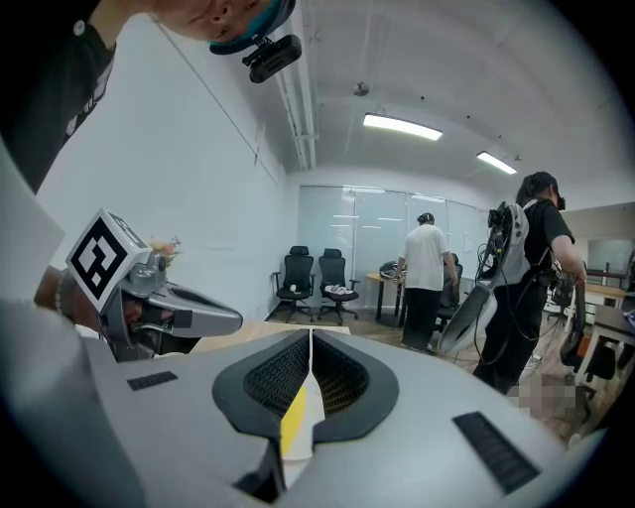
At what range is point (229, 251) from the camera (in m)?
1.129

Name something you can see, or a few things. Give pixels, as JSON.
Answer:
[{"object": "corn cob", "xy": [293, 423]}]

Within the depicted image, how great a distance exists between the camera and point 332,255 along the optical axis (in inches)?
96.11

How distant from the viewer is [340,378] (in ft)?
0.277

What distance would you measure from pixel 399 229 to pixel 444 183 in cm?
157.6

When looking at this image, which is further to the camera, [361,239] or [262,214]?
[361,239]

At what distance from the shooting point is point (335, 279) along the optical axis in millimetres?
2381

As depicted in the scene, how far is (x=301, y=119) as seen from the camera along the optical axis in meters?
1.457

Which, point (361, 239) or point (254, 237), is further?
point (361, 239)

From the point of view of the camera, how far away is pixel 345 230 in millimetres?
2554

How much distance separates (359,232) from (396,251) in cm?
75.8

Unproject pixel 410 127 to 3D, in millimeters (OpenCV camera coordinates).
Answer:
(1205, -1600, 1381)

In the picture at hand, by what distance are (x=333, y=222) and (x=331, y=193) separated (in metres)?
0.514

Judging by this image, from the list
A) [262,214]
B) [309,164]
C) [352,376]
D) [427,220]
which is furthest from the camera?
[309,164]

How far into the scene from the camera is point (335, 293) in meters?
2.120

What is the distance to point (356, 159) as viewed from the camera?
245.2 cm

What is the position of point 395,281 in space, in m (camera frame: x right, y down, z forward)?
(1.007, 0.341, 1.741)

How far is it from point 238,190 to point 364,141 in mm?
2494
